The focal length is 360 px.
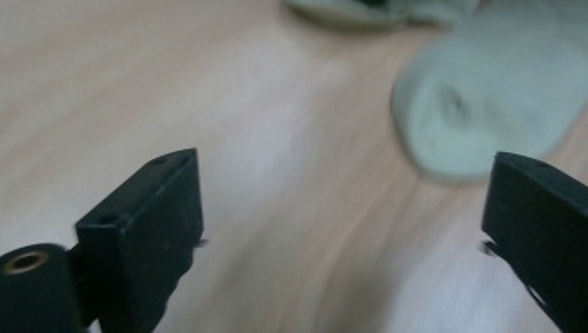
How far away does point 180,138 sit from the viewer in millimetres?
143

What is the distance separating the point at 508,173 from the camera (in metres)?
0.085

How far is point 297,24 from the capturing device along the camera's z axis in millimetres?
185

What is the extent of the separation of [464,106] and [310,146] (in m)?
0.073

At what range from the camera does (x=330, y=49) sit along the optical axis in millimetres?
178

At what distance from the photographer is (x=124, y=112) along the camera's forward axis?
0.147m

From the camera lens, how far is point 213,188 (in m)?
0.134

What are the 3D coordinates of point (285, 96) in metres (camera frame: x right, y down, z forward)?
(-0.004, -0.031, 0.160)

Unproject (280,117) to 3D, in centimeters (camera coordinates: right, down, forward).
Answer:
(-0.5, -2.1, 15.3)

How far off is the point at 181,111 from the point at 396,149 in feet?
0.296

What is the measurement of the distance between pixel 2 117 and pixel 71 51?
0.131 ft

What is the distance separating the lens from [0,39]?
16.0cm

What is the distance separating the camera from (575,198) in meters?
0.068

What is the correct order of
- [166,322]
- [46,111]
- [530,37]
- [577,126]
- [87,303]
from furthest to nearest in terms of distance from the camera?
[530,37], [577,126], [46,111], [166,322], [87,303]

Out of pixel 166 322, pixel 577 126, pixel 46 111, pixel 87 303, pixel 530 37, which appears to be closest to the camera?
pixel 87 303

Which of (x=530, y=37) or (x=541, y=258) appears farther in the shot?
(x=530, y=37)

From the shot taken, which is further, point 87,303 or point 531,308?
point 531,308

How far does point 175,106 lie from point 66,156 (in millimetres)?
43

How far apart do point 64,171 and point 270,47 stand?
0.332 ft

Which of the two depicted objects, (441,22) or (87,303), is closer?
(87,303)

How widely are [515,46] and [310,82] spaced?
0.400ft

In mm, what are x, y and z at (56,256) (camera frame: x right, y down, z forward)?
(-40, 15, 63)

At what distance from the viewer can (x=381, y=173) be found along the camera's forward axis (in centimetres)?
14.4
